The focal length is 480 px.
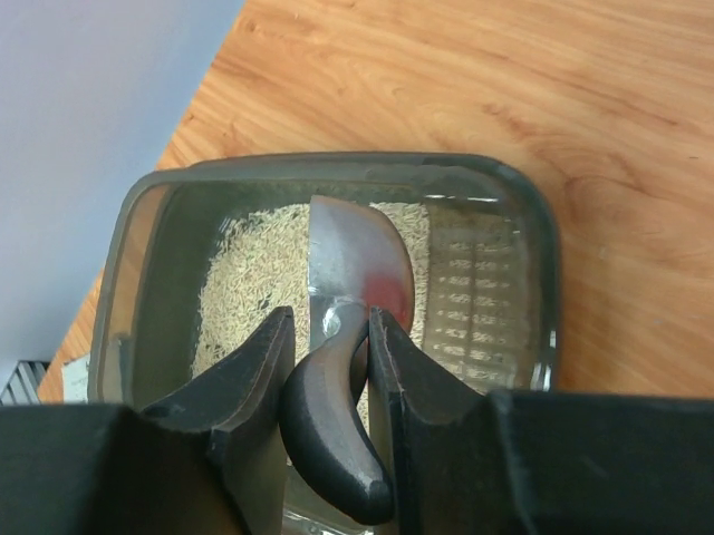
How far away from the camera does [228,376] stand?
91 millimetres

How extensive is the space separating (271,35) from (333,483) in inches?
20.28

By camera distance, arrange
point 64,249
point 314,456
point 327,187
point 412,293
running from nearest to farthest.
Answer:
point 314,456 → point 412,293 → point 327,187 → point 64,249

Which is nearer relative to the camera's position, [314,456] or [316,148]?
[314,456]

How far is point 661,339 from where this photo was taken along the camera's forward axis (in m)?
0.289

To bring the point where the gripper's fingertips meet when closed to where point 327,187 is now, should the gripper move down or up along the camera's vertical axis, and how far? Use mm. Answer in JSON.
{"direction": "up", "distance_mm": 79}

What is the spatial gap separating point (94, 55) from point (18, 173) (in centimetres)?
16.0

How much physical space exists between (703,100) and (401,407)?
32.6 cm

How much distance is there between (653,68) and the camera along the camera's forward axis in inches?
12.48

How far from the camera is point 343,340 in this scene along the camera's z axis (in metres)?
0.129

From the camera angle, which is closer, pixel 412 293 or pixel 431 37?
pixel 412 293

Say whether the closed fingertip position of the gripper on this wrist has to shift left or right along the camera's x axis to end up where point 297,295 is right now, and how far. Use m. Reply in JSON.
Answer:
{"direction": "left", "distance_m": 0.038}

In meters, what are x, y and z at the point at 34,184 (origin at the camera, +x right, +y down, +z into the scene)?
(-0.380, -0.098, 0.535)

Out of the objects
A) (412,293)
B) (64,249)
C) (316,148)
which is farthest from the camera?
(64,249)

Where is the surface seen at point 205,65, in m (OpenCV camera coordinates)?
(-0.192, -0.257, 0.593)

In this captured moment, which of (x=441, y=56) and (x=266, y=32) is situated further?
(x=266, y=32)

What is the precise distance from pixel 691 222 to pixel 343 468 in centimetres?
29.1

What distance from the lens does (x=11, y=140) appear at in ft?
1.624

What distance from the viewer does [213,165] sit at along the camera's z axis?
36.5 cm

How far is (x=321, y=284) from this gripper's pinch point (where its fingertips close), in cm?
2.0

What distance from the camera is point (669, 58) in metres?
0.313

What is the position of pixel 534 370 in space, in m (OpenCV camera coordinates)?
(0.091, 0.053, 0.253)

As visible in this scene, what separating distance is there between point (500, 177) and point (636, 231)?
10.1 centimetres

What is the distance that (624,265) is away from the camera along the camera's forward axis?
0.305 meters

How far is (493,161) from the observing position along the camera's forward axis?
0.286m

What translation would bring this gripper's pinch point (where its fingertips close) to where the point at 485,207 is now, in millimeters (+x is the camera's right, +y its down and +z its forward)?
(87, -51, 124)
